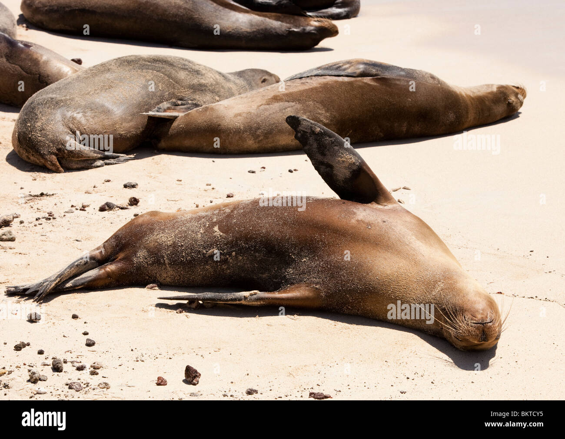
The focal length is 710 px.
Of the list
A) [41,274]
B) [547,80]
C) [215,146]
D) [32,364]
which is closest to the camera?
[32,364]

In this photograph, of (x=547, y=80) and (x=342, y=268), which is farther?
(x=547, y=80)

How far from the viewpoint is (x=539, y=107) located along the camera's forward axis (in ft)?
27.9

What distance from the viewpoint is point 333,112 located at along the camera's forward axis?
7.26 meters

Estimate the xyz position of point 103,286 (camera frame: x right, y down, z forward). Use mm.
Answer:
(-1130, 422, 4457)

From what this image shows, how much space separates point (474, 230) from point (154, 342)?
8.41ft

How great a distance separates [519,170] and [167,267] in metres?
3.56

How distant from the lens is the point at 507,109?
321 inches

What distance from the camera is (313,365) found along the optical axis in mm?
3555

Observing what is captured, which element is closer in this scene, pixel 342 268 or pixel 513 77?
pixel 342 268

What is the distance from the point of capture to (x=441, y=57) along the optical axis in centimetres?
1078

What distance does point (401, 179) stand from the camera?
6340 millimetres

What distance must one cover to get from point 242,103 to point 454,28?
289 inches

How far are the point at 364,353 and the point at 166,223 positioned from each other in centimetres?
162

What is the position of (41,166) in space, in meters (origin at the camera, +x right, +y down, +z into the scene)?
(-2.32, -0.51, 6.81)

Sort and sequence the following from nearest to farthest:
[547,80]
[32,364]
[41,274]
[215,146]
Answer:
[32,364]
[41,274]
[215,146]
[547,80]

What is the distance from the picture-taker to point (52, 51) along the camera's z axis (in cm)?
897

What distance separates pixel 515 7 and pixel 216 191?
11371 mm

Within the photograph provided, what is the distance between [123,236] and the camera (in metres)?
4.62

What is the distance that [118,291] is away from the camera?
174 inches

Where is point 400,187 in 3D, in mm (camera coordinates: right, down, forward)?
(1015, -274, 6105)

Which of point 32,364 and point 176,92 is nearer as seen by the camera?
point 32,364

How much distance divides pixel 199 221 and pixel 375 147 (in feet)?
11.0
